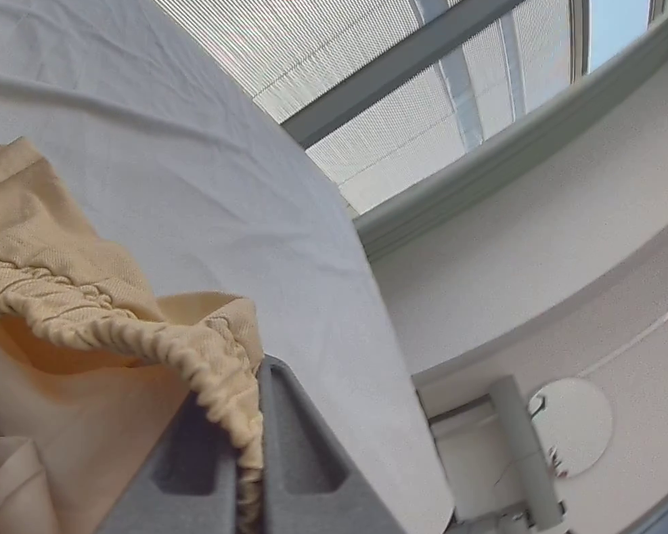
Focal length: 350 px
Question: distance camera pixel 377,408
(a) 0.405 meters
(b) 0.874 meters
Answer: b

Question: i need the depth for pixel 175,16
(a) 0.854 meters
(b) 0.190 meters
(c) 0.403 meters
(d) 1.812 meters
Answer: a

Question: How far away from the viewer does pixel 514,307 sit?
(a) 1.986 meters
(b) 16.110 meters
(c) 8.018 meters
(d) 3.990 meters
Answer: a

